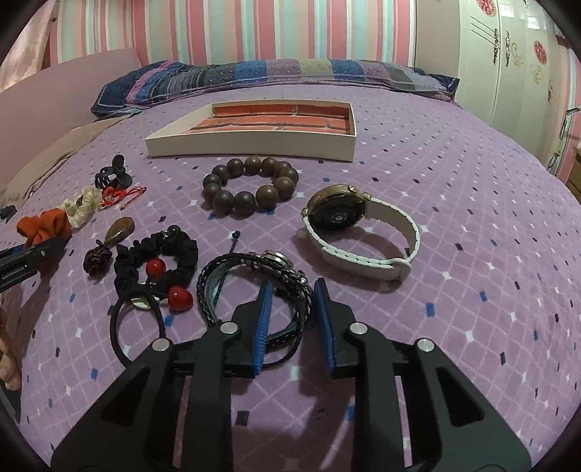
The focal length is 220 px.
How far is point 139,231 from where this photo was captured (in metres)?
0.177

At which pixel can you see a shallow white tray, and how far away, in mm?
[254, 145], 277 mm

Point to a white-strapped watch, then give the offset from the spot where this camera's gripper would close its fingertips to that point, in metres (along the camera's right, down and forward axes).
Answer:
(338, 212), offset (0.033, -0.049, 0.025)

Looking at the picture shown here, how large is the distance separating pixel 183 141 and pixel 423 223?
0.324 m

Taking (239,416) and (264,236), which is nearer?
(239,416)

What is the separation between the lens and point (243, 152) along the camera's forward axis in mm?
287

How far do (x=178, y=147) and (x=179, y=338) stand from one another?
289 mm

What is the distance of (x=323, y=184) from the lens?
219 mm

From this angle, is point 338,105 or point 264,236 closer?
point 264,236

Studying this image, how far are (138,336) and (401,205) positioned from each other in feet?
0.765

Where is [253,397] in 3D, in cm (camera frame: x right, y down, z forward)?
(-1.7, 8.0, 8.5)

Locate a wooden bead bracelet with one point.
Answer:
(251, 185)

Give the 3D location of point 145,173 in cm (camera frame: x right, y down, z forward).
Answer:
(-20.7, -8.3, 26.8)

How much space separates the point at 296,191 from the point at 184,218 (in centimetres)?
10.8

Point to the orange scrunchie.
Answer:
[47,225]

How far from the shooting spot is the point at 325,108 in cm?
42.7

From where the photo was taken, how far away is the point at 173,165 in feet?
0.922

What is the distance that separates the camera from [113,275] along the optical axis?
0.446 feet

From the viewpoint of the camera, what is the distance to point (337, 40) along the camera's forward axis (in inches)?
47.12

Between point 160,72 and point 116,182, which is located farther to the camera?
point 160,72

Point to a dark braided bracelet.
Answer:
[251,276]

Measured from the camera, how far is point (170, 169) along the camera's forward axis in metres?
0.268
